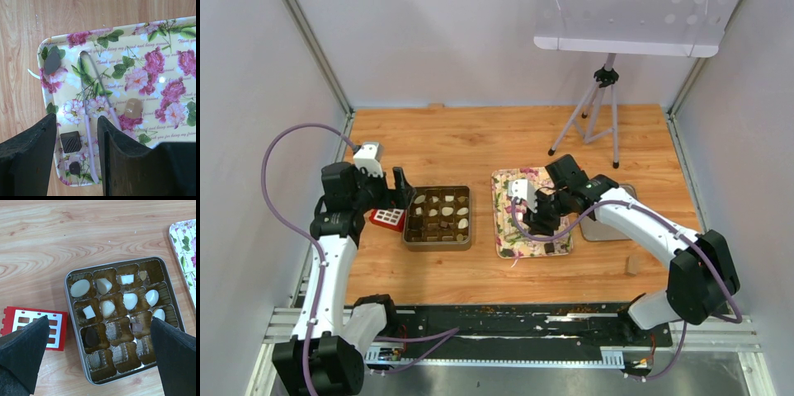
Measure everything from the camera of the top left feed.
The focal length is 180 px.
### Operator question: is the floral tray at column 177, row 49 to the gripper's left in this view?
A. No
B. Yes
A

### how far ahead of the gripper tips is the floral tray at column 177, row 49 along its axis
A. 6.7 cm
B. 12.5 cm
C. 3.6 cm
B

